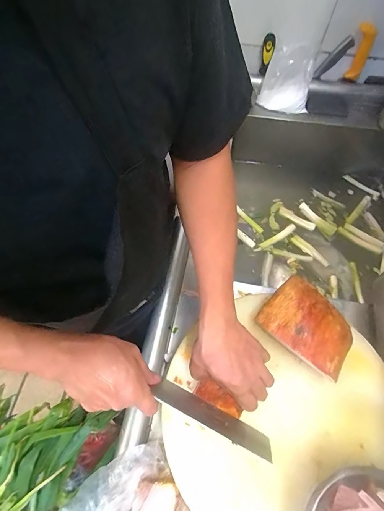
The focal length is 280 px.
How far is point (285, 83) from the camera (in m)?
0.723
